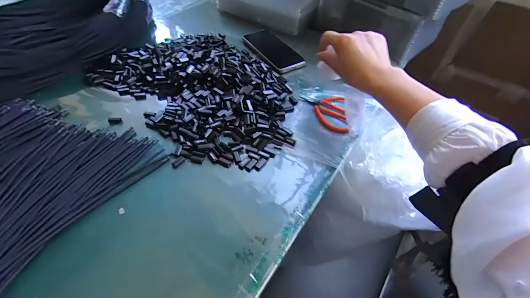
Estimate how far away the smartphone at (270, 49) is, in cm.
58.2
